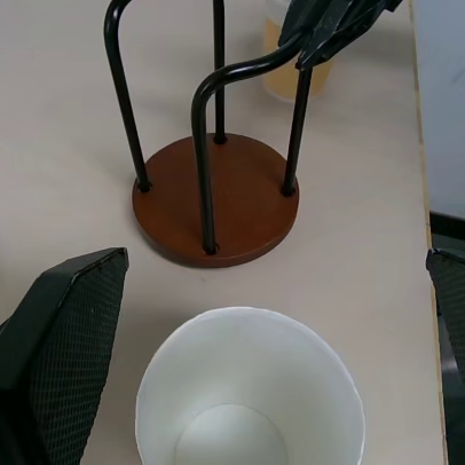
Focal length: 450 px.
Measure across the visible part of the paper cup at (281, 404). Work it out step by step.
True size: about 7.2 cm
Endpoints: (136, 404), (361, 404)
Size in pixels = 361 - 136 = 225 px
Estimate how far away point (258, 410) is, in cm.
21.0
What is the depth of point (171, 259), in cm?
27.4
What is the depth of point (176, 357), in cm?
16.4
